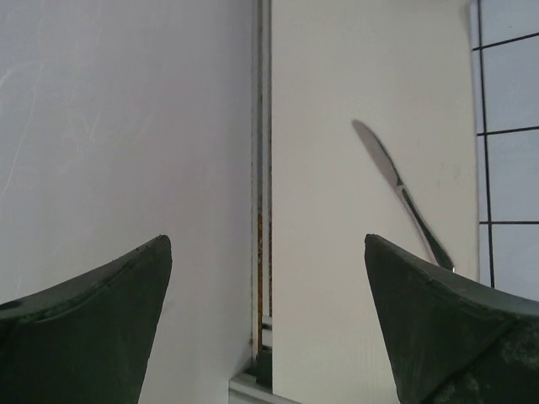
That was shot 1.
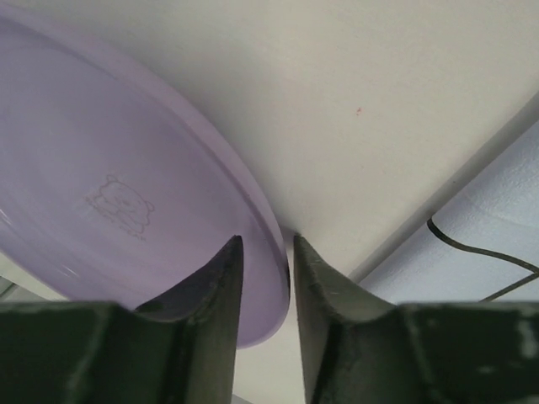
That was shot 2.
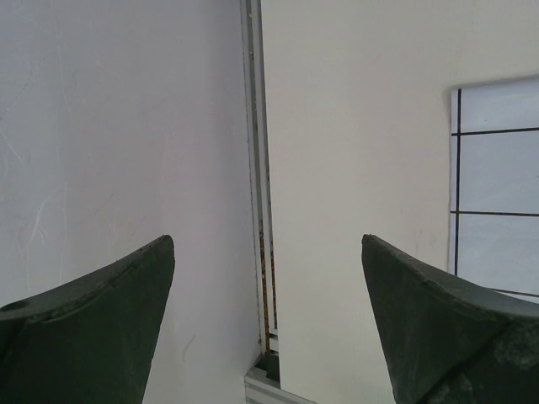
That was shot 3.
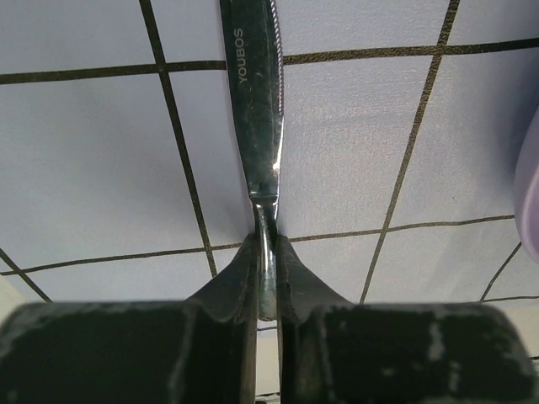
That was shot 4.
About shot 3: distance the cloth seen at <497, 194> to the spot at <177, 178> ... 360 millimetres
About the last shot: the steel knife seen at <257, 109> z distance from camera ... 100 millimetres
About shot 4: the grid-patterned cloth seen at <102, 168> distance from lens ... 114 millimetres
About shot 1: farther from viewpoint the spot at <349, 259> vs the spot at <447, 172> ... the spot at <349, 259>
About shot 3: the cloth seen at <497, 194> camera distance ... 329 millimetres
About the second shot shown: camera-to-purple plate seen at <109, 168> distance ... 147 millimetres
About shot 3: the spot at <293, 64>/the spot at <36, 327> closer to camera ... the spot at <36, 327>
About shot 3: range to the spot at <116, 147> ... 345 millimetres
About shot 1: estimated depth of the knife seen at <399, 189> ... 342 millimetres
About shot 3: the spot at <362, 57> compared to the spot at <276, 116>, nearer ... the spot at <362, 57>
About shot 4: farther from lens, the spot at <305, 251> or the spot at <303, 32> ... the spot at <305, 251>
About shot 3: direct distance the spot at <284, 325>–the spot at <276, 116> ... 310 millimetres
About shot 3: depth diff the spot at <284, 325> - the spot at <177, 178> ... 84 millimetres
